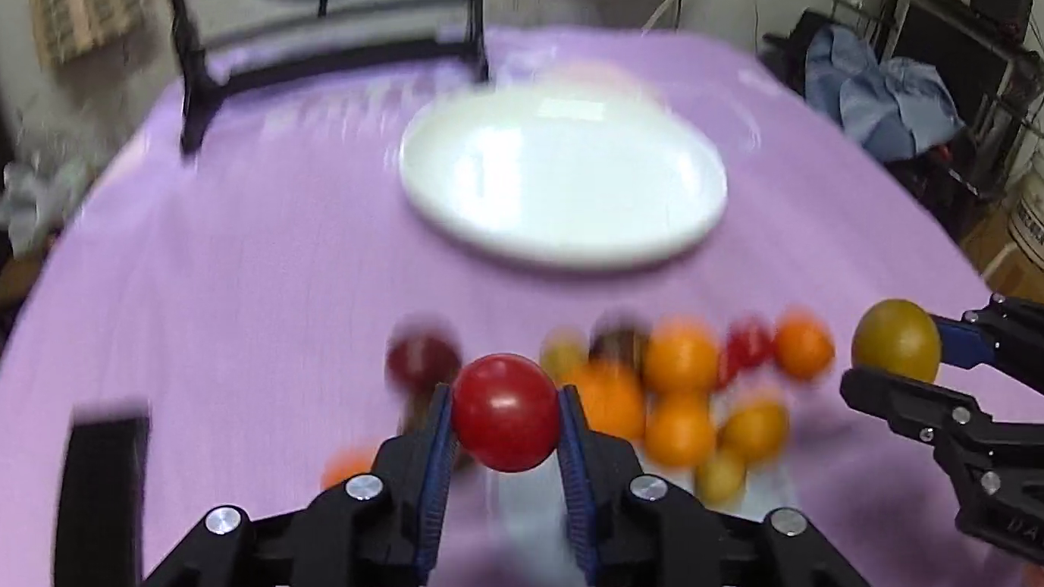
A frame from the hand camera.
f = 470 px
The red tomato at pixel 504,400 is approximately 2.6 cm in width.
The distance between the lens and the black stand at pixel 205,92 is 43.6 cm.
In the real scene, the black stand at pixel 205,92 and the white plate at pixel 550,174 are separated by 42.2 cm, point to point.
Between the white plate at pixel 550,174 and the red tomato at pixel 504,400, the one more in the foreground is the red tomato.
